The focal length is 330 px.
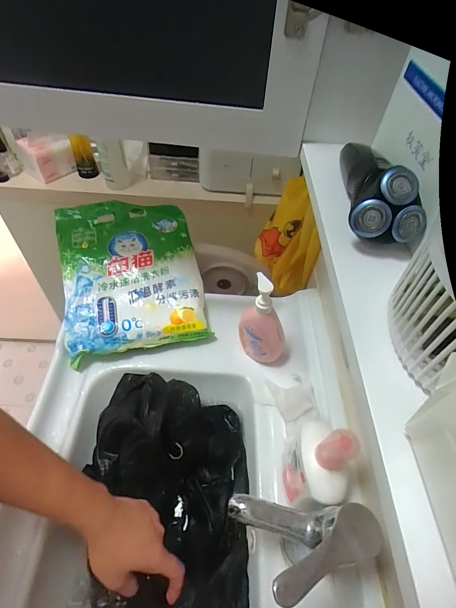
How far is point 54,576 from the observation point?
0.443 m

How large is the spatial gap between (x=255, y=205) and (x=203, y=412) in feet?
1.788

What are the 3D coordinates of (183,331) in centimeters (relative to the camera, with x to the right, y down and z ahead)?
(-8.3, 5.2, 60.8)

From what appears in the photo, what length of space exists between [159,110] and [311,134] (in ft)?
0.622

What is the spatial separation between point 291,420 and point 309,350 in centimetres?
13.0

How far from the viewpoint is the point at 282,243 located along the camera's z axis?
2.290ft

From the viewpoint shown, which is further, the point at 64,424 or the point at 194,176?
the point at 194,176

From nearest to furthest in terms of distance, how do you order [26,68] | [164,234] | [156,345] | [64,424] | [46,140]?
1. [26,68]
2. [64,424]
3. [156,345]
4. [164,234]
5. [46,140]

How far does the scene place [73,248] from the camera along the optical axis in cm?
64.6

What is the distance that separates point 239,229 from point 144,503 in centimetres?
65.9

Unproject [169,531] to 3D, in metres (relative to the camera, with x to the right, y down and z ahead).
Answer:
(-0.089, 0.345, 0.497)

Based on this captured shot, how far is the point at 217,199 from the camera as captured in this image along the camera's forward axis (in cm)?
84.8

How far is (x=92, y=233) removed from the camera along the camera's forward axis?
26.60 inches

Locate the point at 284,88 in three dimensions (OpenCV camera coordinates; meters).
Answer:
(0.062, -0.236, 0.359)

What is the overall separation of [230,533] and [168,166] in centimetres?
80.1

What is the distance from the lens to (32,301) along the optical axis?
1934mm

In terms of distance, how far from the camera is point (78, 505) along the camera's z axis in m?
0.362

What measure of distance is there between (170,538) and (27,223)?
0.829m

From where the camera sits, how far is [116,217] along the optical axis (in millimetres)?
678

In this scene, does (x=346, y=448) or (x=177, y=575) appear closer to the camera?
(x=346, y=448)

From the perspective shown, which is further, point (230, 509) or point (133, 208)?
point (133, 208)

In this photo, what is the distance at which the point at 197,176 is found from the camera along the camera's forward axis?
87.4 centimetres

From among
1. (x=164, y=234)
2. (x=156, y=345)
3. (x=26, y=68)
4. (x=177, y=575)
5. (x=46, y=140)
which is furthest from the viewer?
(x=46, y=140)
